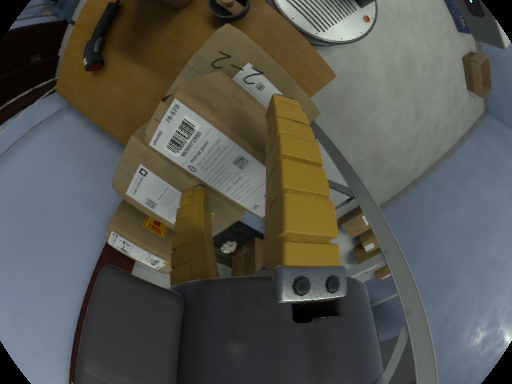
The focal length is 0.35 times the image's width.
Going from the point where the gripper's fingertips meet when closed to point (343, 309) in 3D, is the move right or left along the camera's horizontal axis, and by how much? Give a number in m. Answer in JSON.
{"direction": "right", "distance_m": 0.020}

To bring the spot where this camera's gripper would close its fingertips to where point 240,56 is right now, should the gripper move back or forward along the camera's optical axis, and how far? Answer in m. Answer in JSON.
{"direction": "forward", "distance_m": 0.049}

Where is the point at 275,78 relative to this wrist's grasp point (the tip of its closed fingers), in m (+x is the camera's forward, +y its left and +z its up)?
(0.070, -0.025, 0.145)

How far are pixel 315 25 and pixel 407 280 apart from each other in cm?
100.1

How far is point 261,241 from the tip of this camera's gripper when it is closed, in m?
0.625

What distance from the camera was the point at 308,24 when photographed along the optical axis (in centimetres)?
53.3

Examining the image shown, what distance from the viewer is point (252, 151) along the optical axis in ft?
0.342

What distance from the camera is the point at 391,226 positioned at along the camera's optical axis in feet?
4.865

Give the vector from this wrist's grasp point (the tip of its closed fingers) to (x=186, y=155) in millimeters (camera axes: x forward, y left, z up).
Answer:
(-38, 45, 11)

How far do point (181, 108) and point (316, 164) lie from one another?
2.95 inches

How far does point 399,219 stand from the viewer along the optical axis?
1.440 m

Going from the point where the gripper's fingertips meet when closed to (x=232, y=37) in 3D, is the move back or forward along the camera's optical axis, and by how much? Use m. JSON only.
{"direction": "forward", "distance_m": 0.030}

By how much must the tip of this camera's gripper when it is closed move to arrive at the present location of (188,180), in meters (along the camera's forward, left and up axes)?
(0.086, 0.092, 0.004)

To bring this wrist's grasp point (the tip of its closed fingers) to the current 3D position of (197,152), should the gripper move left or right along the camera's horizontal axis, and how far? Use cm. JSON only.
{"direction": "left", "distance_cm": 3.7}

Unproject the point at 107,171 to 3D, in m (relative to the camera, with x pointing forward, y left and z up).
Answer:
(0.387, 0.429, 0.059)

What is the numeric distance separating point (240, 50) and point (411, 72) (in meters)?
1.515

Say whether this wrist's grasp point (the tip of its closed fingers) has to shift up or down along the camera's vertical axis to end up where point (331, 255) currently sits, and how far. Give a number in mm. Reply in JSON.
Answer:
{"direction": "down", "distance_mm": 28}

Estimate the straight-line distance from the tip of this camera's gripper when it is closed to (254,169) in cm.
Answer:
2.9

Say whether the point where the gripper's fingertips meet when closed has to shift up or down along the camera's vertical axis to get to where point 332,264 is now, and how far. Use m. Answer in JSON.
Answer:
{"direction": "down", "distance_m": 0.030}

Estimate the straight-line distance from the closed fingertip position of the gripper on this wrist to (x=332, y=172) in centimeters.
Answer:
101.2
